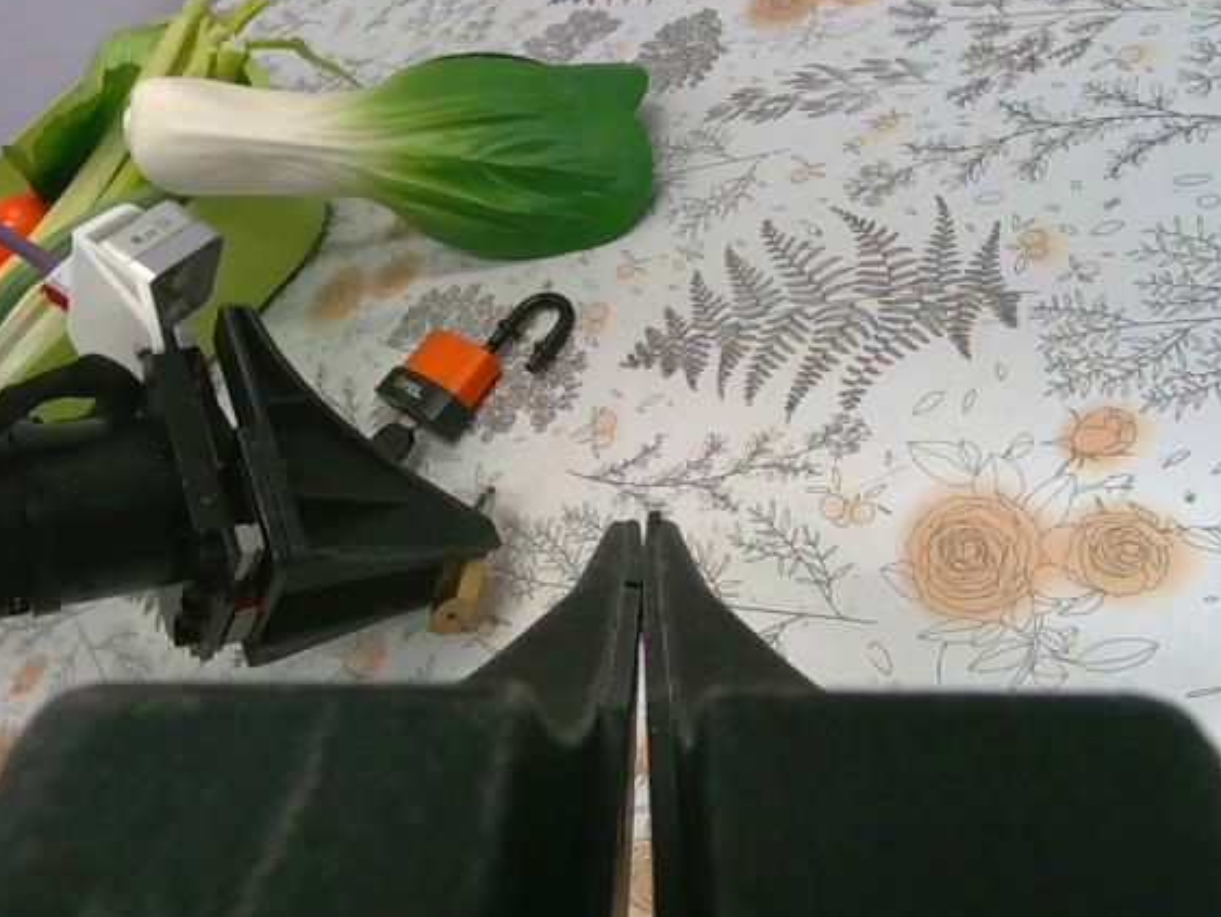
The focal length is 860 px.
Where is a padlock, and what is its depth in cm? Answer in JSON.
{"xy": [450, 370], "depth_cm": 38.1}
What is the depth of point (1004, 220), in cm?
32.1
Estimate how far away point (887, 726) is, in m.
0.03
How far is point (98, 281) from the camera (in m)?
0.28
